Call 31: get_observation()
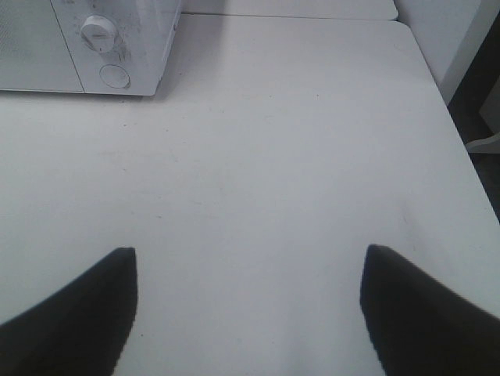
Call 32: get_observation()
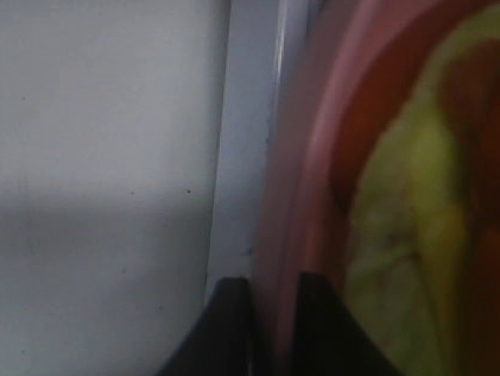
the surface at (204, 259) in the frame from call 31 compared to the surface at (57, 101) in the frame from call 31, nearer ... the surface at (204, 259) in the frame from call 31
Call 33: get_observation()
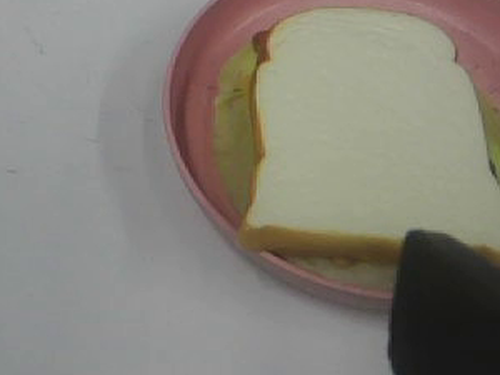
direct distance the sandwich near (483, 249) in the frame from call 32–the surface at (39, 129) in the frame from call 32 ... 116 millimeters
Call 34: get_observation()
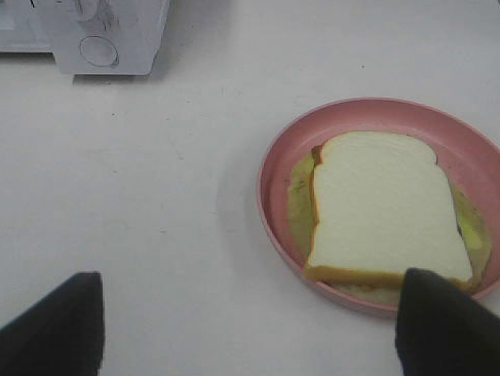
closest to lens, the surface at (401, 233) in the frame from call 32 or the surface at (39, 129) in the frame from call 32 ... the surface at (401, 233) in the frame from call 32
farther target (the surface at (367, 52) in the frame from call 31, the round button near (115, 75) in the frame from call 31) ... the surface at (367, 52) in the frame from call 31
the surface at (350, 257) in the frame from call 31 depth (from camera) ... 383 millimeters
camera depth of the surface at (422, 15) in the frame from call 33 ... 466 millimeters
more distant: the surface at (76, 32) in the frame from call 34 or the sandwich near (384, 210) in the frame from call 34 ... the surface at (76, 32) in the frame from call 34
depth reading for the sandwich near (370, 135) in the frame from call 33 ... 375 millimeters
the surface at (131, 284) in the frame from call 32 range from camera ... 179 millimeters
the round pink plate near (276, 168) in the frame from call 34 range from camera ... 435 millimeters
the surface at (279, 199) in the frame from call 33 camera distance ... 355 millimeters
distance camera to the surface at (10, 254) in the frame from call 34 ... 407 millimeters
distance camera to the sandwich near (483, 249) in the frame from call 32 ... 114 millimeters
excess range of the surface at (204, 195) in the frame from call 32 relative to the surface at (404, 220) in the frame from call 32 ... 65 millimeters
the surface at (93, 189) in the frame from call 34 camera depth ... 446 millimeters
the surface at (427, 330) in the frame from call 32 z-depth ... 116 millimeters
